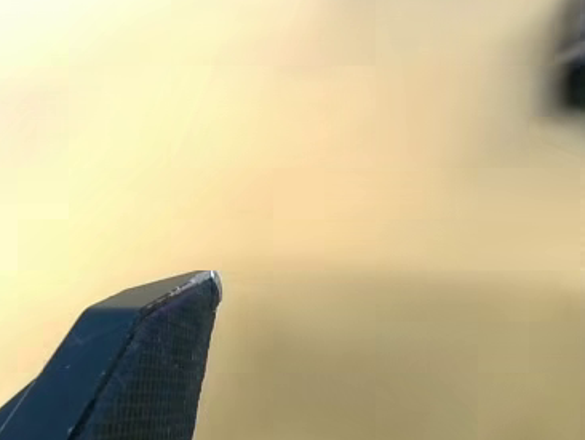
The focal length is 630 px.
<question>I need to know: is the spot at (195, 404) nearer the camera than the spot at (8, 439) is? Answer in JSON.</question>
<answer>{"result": false}</answer>
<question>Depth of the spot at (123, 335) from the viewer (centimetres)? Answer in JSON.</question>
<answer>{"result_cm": 7.3}</answer>
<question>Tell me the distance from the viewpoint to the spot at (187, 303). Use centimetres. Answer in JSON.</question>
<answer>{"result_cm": 9.2}</answer>
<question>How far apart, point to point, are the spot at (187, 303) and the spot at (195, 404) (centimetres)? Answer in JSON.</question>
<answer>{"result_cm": 1.5}</answer>
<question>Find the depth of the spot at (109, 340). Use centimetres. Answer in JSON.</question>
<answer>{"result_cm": 7.2}</answer>
